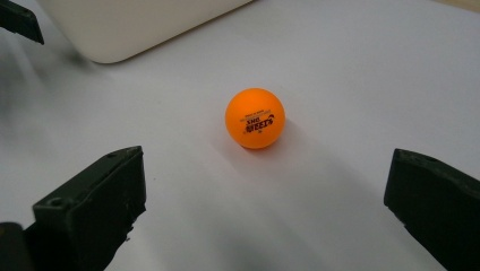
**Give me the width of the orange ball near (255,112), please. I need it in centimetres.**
3.7 cm

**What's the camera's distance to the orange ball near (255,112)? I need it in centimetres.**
14.8 cm

